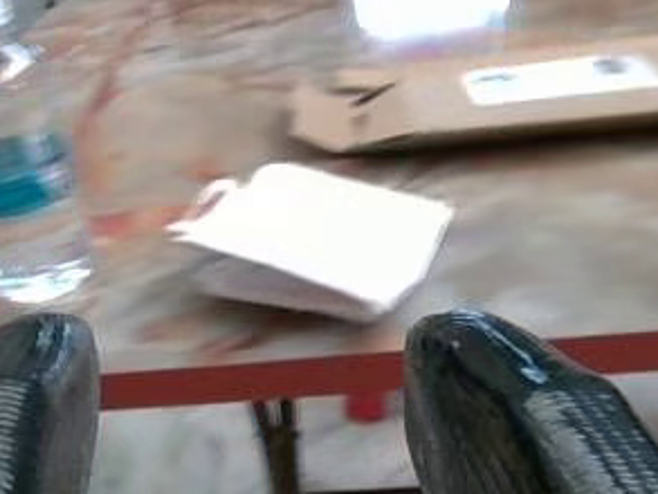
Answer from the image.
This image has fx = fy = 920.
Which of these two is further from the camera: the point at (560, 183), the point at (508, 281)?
The point at (560, 183).

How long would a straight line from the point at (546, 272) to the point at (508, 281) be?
roughly 16mm

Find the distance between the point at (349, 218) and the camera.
Maybe 392mm.

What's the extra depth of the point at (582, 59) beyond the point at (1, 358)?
495mm more distance.

